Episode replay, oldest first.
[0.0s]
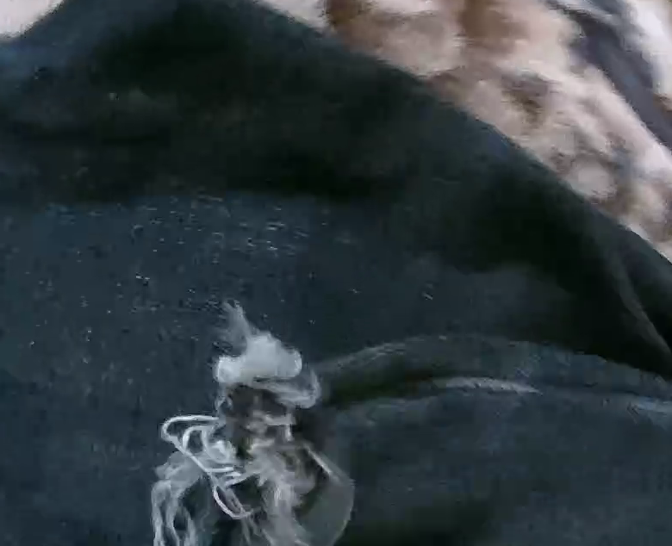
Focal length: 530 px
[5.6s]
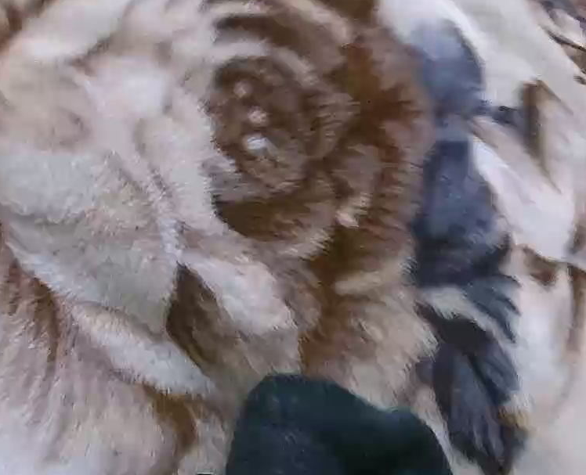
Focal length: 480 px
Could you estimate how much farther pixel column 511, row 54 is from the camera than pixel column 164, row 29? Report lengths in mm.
The gap is 53 millimetres.

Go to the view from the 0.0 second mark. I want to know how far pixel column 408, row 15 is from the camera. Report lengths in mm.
Approximately 159 millimetres.

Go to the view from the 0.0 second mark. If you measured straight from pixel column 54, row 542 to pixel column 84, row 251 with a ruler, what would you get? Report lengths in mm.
Around 70 millimetres, point to point.

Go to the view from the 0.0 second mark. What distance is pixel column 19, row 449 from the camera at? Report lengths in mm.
104 millimetres, roughly.

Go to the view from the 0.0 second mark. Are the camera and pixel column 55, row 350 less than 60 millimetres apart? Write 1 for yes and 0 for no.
0

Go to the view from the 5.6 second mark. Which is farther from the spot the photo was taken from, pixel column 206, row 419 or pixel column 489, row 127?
Pixel column 489, row 127 is the more distant one.

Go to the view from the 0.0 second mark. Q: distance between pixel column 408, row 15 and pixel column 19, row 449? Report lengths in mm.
Around 169 millimetres, point to point.

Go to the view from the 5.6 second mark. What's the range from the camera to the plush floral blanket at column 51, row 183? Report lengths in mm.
About 107 millimetres from the camera.

